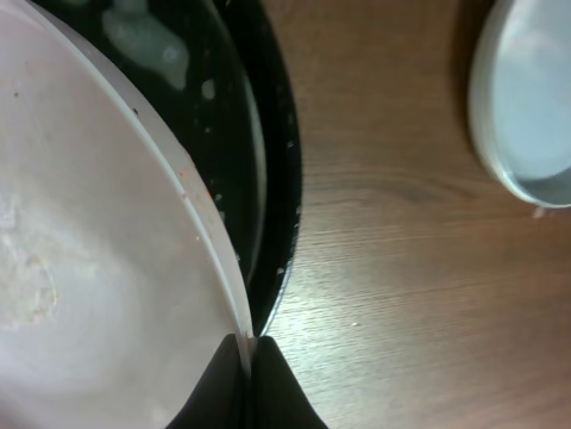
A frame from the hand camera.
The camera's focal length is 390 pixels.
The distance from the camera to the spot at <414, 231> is 294mm.
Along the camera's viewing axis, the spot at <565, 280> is 394mm out.
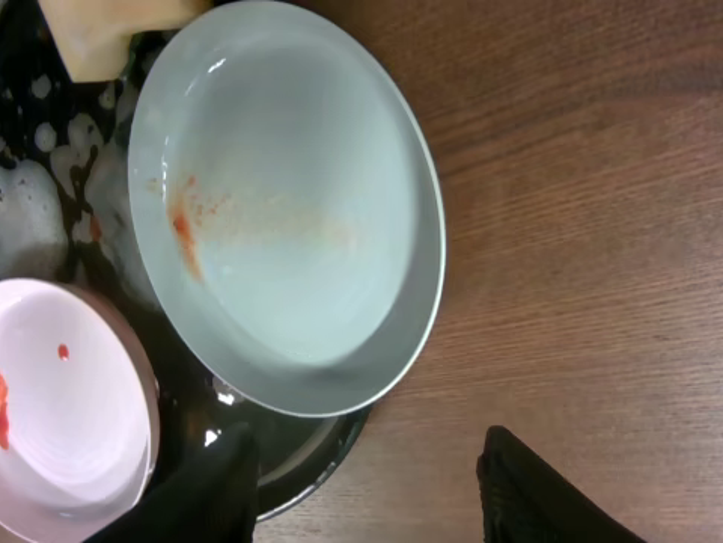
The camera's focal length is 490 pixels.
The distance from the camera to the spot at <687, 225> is 192mm.
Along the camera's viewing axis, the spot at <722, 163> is 182mm out.
